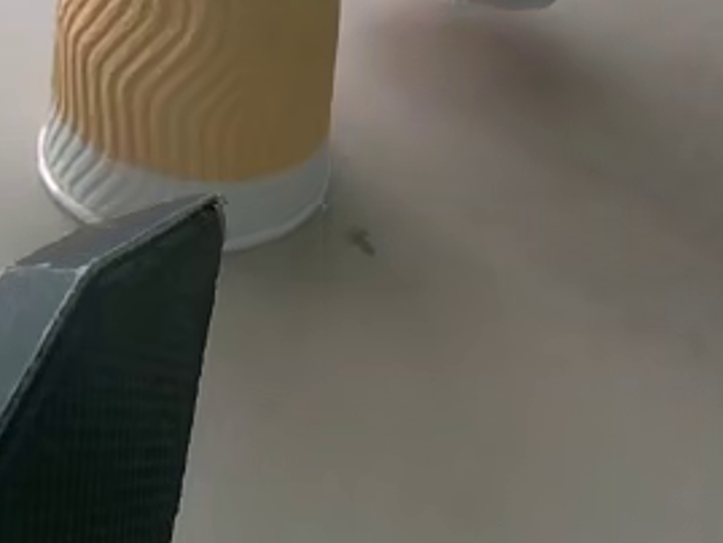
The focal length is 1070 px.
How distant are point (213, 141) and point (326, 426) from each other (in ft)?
0.218

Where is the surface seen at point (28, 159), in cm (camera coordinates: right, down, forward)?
(-7.7, -2.7, 25.6)

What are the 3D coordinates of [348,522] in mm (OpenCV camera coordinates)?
(-2, 44, 196)

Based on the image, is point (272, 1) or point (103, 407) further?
point (272, 1)

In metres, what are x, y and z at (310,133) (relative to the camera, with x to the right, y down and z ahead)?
(-0.011, -0.032, 0.244)

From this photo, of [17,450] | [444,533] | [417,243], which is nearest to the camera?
[17,450]

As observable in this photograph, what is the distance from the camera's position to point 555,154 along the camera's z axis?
29.2 cm

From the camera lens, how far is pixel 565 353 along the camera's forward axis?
0.775 ft

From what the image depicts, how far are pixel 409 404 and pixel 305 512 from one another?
0.110ft

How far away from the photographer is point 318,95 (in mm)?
240

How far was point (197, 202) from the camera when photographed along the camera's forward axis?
3.96 inches

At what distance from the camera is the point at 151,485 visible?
8.7cm

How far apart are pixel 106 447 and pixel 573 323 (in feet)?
0.586

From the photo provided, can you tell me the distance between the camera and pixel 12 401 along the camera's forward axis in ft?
0.224

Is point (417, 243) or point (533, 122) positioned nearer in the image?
point (417, 243)

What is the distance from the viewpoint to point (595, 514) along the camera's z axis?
0.674ft

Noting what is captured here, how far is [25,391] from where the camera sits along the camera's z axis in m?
0.069

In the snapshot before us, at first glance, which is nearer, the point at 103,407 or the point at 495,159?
the point at 103,407

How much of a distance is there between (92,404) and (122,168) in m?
0.168

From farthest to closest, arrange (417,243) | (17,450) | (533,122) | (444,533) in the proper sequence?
(533,122)
(417,243)
(444,533)
(17,450)

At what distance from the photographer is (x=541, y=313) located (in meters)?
0.245

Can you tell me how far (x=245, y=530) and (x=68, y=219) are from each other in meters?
0.089

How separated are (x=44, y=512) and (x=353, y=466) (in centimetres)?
13.8
